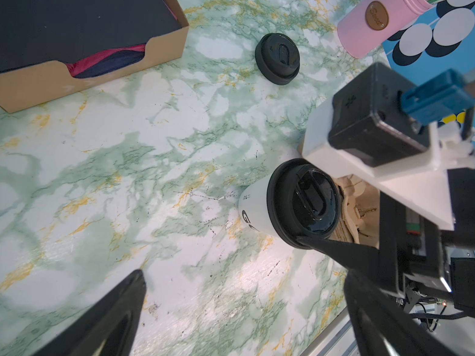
Would a gripper entering from the right border of the photo reach the cardboard box at (21, 88) sooner than one entering from the left border?
no
If you push the black lid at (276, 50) sideways from its left side, as seen from the camera, does it move away from the gripper or toward the gripper?
away from the gripper
